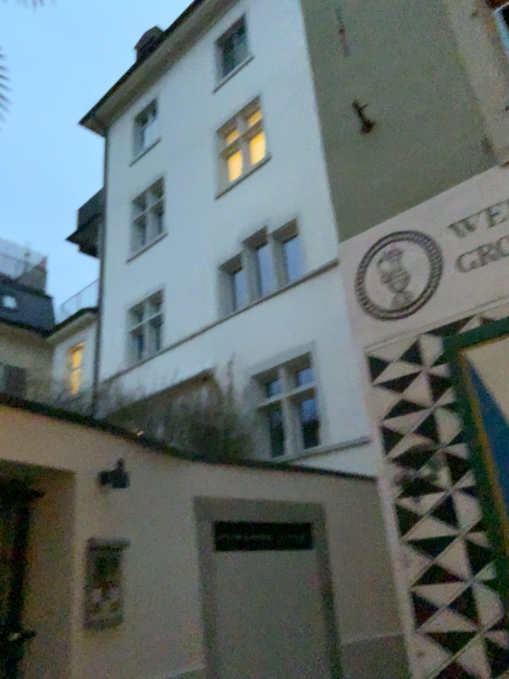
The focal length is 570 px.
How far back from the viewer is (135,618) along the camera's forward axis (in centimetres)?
426

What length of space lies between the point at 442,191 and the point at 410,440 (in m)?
1.83

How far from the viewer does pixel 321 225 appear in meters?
4.92

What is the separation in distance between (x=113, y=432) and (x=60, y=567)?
105 centimetres

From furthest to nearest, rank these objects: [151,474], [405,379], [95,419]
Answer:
[151,474]
[95,419]
[405,379]

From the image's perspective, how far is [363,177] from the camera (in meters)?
4.73

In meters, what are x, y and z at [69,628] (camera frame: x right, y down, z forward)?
(-1.26, 2.02, 3.88)

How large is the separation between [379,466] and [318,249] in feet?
6.37

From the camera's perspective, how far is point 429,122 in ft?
14.5

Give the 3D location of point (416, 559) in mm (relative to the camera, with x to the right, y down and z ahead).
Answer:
(1040, 1451, 3637)

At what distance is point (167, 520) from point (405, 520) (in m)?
2.17

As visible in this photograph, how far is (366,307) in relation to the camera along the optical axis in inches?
174

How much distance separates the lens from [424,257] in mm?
4145

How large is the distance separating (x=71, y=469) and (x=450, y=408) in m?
2.68

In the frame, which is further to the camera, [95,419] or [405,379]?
[95,419]

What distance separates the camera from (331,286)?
16.0 ft

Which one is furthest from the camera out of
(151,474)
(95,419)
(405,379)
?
(151,474)

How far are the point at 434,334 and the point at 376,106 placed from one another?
81.8 inches

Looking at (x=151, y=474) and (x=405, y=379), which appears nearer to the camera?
(x=405, y=379)

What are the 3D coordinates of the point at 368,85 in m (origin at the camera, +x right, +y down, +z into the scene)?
(0.97, -2.09, 4.81)

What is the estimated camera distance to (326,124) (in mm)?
4938

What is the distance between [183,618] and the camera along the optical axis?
4.83 m
